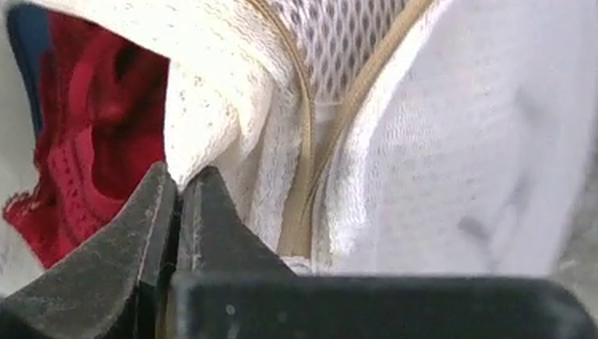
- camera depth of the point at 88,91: 20 cm
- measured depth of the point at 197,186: 12 cm
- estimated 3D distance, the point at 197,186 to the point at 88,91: 9 cm
